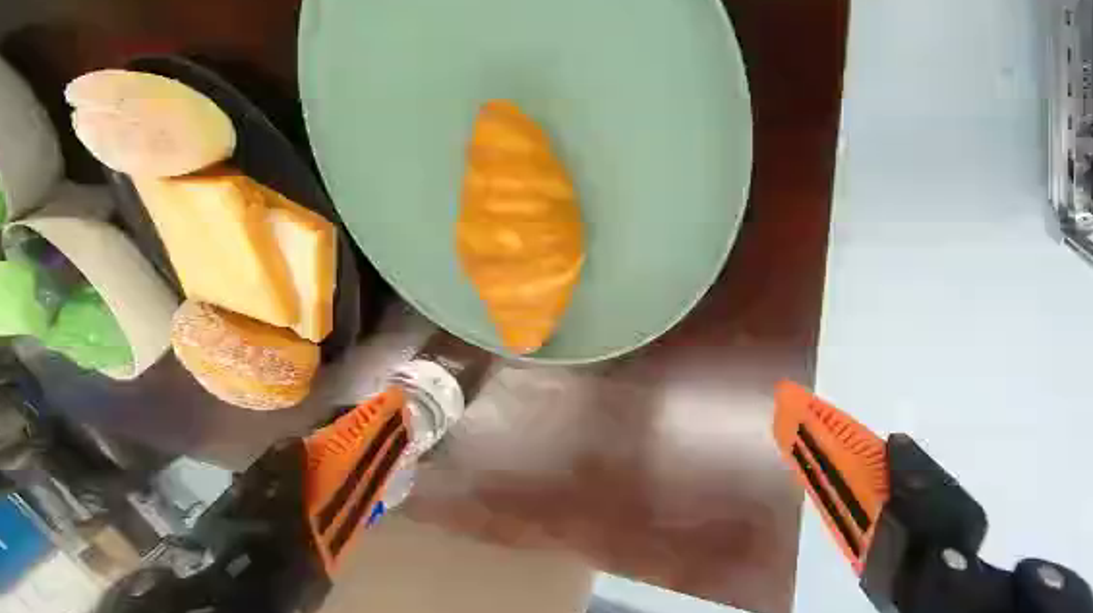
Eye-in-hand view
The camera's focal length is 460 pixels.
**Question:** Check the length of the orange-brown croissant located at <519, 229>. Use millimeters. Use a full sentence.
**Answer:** The object referred to as the orange-brown croissant located at <519, 229> is roughly 138 millimeters long.

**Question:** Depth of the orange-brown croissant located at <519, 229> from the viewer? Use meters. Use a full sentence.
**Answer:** From the viewpoint of this photo, the orange-brown croissant located at <519, 229> is 0.227 meters away.

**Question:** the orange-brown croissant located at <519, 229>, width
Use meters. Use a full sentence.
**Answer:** Edge to edge, the orange-brown croissant located at <519, 229> spans 0.066 meters.

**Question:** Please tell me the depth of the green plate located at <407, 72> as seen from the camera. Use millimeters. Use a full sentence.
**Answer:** The green plate located at <407, 72> appears at a camera distance of 245 millimeters.

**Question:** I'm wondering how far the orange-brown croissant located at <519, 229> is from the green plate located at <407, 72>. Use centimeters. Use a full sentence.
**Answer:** In the real scene, the green plate located at <407, 72> and the orange-brown croissant located at <519, 229> are separated by 10.8 centimeters, point to point.

